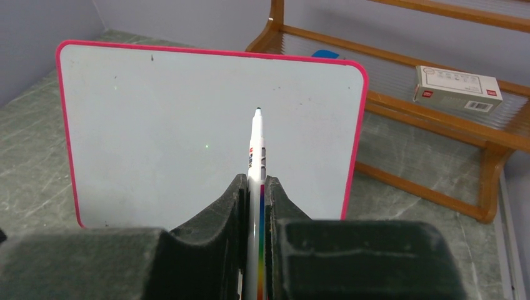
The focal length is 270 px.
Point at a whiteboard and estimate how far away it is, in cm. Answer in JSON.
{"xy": [160, 102], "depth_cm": 36.4}
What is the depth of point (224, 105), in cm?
35.3
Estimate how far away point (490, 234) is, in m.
0.460
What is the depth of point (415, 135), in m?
0.591
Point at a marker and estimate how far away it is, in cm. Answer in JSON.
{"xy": [254, 272], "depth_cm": 10.8}
